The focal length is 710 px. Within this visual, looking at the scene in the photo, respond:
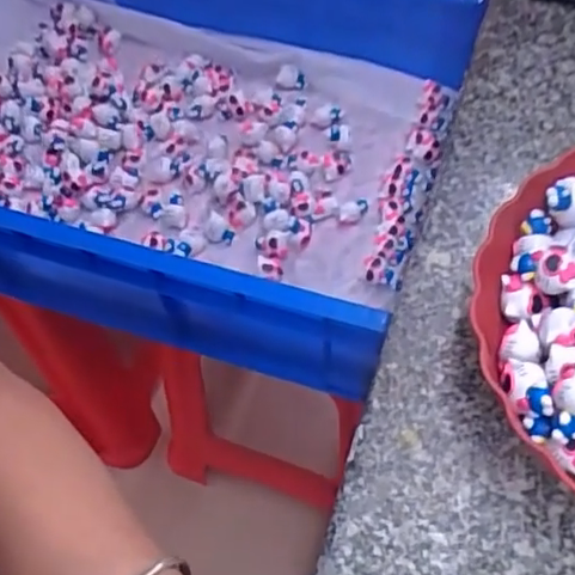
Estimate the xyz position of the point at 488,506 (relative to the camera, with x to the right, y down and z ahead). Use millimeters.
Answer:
(101, 109, 338)

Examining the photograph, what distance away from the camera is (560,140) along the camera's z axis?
18.92 inches

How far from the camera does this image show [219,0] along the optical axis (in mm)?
841

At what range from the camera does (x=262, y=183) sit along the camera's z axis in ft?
2.404

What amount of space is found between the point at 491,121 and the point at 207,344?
1.075 feet

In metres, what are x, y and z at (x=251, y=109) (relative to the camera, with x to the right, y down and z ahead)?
(-0.036, -0.184, 0.802)

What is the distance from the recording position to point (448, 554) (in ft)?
1.070

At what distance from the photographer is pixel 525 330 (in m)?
0.358

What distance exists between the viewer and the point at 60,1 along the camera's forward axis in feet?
3.047

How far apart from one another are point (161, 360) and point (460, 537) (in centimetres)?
82.7

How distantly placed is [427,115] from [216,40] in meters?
0.261

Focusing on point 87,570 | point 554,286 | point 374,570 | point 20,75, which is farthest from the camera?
point 20,75

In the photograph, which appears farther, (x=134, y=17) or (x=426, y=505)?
(x=134, y=17)

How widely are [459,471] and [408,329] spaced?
3.47 inches

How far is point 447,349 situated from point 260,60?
551mm

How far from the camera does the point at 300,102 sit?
802 millimetres

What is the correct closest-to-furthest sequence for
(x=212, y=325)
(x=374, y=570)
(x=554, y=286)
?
(x=374, y=570), (x=554, y=286), (x=212, y=325)

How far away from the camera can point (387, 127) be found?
0.788m

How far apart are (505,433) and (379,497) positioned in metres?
0.076

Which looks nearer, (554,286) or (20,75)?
(554,286)

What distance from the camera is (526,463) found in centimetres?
35.1

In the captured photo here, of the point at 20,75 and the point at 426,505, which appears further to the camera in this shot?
the point at 20,75

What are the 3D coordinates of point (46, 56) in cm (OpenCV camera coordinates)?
(-28.1, -26.2, 89.8)
